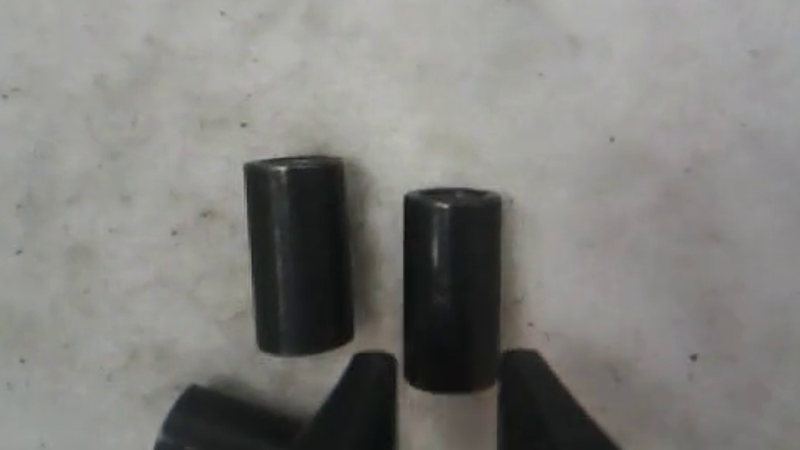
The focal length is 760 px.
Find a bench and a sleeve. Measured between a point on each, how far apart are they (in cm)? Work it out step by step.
Bench: pixel (650, 86), depth ~ 13.8 cm
Sleeve: pixel (453, 286), depth ~ 12.8 cm
Offset across the image ~ 5.0 cm
Depth offset = 13.8 - 12.8 = 1.0 cm
Total distance = sqrt(offset across the image**2 + depth offset**2) = sqrt(5.0**2 + 1.0**2) = 5.1 cm
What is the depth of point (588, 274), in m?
0.143
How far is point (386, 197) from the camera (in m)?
0.144
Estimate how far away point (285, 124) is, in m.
0.144
